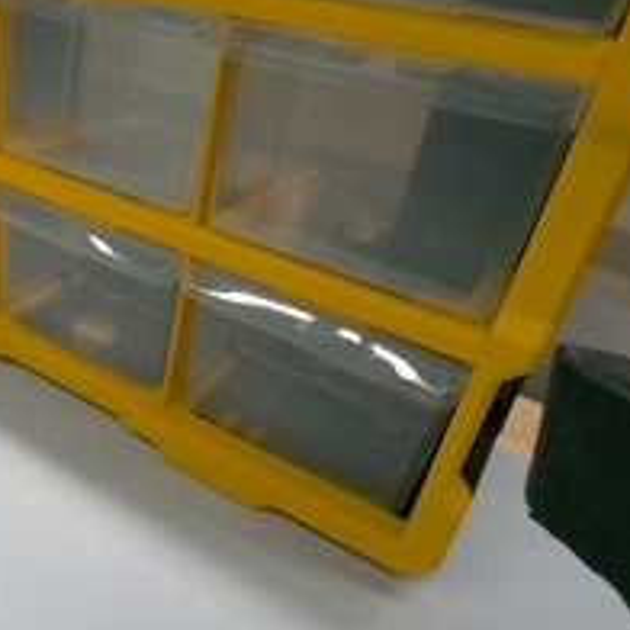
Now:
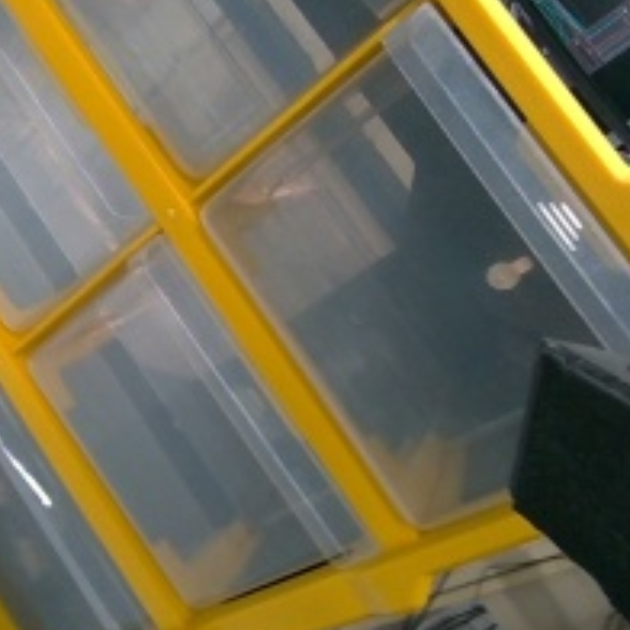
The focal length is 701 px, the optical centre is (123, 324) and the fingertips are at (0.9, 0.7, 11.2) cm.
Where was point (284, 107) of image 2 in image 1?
out of view
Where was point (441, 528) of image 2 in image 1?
[624, 14]
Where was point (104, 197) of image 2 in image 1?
[182, 28]
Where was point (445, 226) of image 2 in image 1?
out of view
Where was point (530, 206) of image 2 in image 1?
out of view
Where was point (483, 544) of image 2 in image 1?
out of view
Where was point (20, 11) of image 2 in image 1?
out of view
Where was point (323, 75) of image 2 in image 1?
out of view
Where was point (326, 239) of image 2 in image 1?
out of view
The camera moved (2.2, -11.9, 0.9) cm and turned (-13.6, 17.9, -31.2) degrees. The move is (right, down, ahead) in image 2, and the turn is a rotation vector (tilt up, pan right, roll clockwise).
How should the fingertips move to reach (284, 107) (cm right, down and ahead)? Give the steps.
Same point in image 1: out of view, so can't triangulate
Depth by eye ≈ 19.4 cm
Right of the camera = (x - centre x) * depth / focal length = (284 - 123) * 19.4 / 701 = 4.5 cm
Down from the camera = (y - centre y) * depth / focal length = (107 - 324) * 19.4 / 701 = -6.0 cm
From the fingertips = (right, down, depth) - fingertips = (4.5, -6.0, 19.4) - (0.9, 0.7, 11.2) = (3.6, -6.7, 8.2) cm
Between the fingers? no
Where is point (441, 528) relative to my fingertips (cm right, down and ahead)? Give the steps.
Same point in image 1: (624, 14)
Lens distortion: small
Corrected for the turn = (624, 14) rotated by (13.6, -17.9, 31.2) degrees = (494, 114)
Parallax in y = 114 - 528 = -414 px
Pixels from centre = 114 - 324 = -210 px
Depth = (focal length * move down - pixels from centre * move ahead) / parallax = (701 * (-11.9) - (-210) * 0.9) / (-414) = (-8341.9 - (-189)) / (-414) = -8152.9 / (-414) = 19.7 cm
Right of the camera = (x - centre x) * depth / focal length = (441 - 123) * 19.7 / 701 = 8.9 cm
Down from the camera = (y - centre y) * depth / focal length = (528 - 324) * 19.7 / 701 = 5.7 cm
From the fingertips = (right, down, depth) - fingertips = (8.9, 5.7, 19.7) - (0.9, 0.7, 11.2) = (8.0, 5.0, 8.5) cm
Between the fingers? no
